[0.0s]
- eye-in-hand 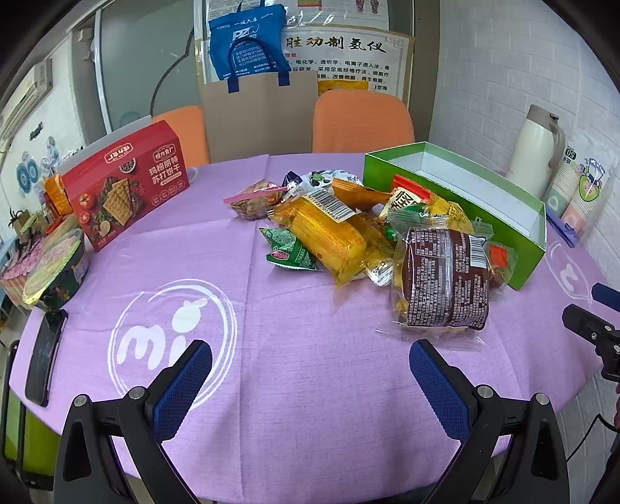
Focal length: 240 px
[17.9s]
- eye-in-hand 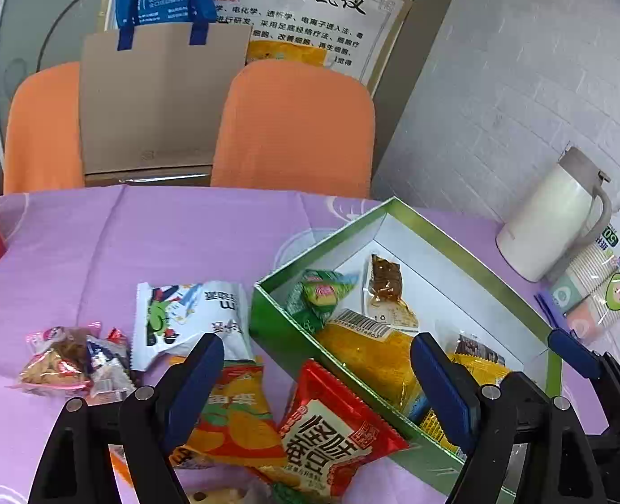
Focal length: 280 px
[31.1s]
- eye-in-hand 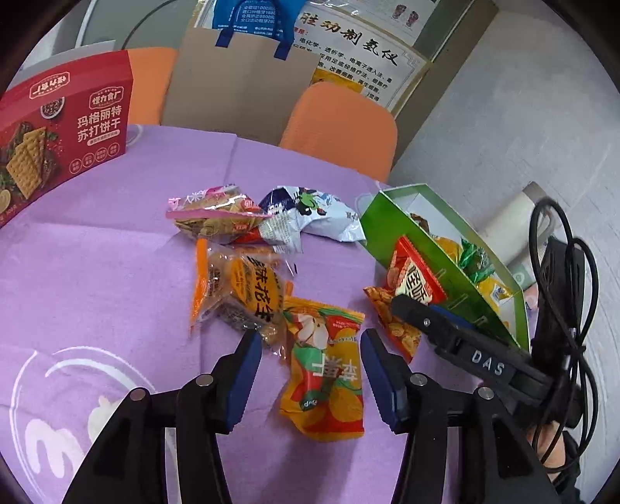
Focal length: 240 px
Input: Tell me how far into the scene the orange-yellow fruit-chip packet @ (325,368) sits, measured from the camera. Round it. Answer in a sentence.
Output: The camera depth at the orange-yellow fruit-chip packet @ (325,368) is 13 cm.
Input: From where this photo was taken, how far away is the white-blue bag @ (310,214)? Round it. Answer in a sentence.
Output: The white-blue bag @ (310,214) lies at roughly 23 cm from the camera.
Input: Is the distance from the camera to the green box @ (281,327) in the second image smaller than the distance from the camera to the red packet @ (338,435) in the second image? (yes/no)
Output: No
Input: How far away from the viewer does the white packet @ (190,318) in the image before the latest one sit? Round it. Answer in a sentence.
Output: Along the camera's viewing axis, the white packet @ (190,318) in the image before the latest one is 18 cm out.
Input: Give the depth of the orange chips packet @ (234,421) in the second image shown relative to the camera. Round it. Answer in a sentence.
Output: The camera sees the orange chips packet @ (234,421) in the second image shown at a depth of 13 cm.
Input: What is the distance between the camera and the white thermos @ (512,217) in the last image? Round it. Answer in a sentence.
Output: The distance between the lens and the white thermos @ (512,217) in the last image is 43 cm.
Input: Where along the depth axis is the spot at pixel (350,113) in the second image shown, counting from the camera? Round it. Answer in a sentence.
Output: In camera coordinates, the spot at pixel (350,113) in the second image shown has a depth of 58 cm.
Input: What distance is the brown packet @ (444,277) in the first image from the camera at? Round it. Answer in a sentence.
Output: The estimated depth of the brown packet @ (444,277) in the first image from the camera is 17 cm.
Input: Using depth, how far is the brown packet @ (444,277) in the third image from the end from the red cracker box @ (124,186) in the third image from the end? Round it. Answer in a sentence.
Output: Going straight from the brown packet @ (444,277) in the third image from the end to the red cracker box @ (124,186) in the third image from the end covers 46 cm.
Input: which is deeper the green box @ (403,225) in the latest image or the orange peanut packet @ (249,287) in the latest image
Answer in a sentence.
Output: Between the green box @ (403,225) in the latest image and the orange peanut packet @ (249,287) in the latest image, the object deeper in the scene is the green box.
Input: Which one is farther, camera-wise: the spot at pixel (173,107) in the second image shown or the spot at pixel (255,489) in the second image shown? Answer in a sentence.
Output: Checking the spot at pixel (173,107) in the second image shown against the spot at pixel (255,489) in the second image shown, the farther from the camera turns out to be the spot at pixel (173,107) in the second image shown.
